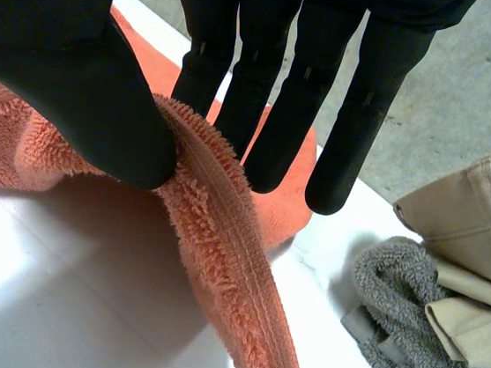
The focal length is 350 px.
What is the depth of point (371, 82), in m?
0.111
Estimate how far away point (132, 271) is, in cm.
17.5
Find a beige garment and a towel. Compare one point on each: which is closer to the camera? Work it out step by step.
Beige garment: at (468, 327), depth ≈ 19.5 cm
Towel: at (391, 330), depth ≈ 22.2 cm
Depths: 19.5 < 22.2
Answer: beige garment
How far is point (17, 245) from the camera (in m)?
0.153
